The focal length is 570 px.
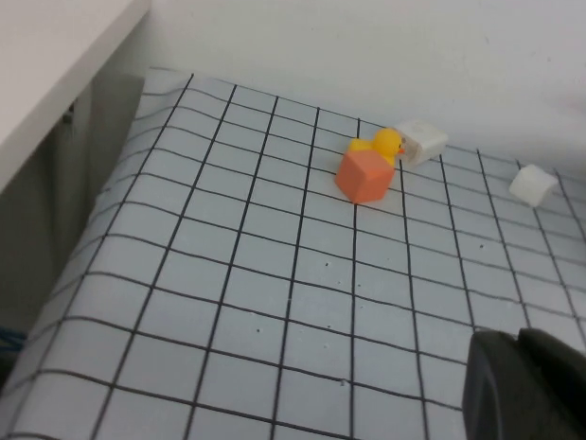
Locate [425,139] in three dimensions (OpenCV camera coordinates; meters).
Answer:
(0.141, -0.086, 0.611)

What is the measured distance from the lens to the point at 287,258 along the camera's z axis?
44.8 cm

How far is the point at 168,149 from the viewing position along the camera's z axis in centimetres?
52.9

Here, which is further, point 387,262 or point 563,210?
point 563,210

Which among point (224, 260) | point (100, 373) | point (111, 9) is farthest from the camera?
point (111, 9)

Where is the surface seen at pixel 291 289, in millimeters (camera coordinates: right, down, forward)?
(-1, 51, 422)

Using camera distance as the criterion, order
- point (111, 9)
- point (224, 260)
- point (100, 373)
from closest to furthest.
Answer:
point (100, 373)
point (224, 260)
point (111, 9)

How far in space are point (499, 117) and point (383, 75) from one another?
149 mm

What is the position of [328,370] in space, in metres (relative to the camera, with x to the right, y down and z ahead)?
(0.023, 0.098, 0.370)

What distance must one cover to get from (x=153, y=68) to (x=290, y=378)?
0.436m

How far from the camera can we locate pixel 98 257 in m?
0.402

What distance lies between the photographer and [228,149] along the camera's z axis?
554 mm

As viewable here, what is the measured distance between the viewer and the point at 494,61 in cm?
64.7

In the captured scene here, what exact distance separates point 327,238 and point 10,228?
1.767 feet

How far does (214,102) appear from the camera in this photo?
623 mm

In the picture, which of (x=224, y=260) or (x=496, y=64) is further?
(x=496, y=64)

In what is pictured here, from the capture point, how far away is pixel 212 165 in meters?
0.526

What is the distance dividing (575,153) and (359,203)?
1.100ft

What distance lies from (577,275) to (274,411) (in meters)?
0.341

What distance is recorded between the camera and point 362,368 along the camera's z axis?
379mm

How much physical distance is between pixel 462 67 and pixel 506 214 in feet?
0.593

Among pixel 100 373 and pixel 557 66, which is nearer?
pixel 100 373

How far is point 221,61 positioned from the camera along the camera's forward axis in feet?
2.210
